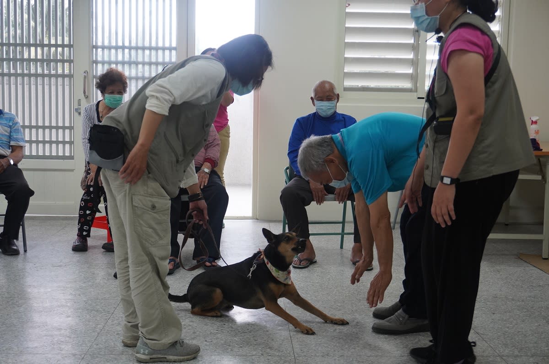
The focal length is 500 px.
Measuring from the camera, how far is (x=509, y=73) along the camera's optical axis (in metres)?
1.57

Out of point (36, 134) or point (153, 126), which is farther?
point (36, 134)

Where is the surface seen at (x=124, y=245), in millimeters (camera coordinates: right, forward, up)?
(-613, 2055, -259)

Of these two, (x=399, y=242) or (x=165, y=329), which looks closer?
(x=165, y=329)

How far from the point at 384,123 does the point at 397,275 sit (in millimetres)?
1491

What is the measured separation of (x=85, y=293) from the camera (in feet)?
9.60

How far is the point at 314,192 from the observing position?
12.1 ft

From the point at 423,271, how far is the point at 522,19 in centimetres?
432

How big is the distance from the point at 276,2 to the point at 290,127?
50.1 inches

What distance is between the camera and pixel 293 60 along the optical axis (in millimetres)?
5188

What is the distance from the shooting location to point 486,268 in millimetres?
3605

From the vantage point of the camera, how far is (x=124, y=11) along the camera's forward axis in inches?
207

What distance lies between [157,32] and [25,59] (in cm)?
141

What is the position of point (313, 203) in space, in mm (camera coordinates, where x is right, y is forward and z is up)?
(408, 5254, -229)

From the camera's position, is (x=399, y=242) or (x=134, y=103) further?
(x=399, y=242)

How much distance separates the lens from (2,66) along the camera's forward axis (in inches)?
209

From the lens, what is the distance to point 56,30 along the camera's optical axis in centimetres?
525

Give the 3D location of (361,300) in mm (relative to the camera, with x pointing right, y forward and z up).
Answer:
(496, 2867, -674)

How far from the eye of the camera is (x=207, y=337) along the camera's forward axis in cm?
230

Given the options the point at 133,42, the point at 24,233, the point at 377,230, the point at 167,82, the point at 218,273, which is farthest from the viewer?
the point at 133,42

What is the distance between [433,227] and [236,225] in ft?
11.3

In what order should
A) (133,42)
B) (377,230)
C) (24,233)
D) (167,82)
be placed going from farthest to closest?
(133,42) → (24,233) → (377,230) → (167,82)

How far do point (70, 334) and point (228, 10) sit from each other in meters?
3.94
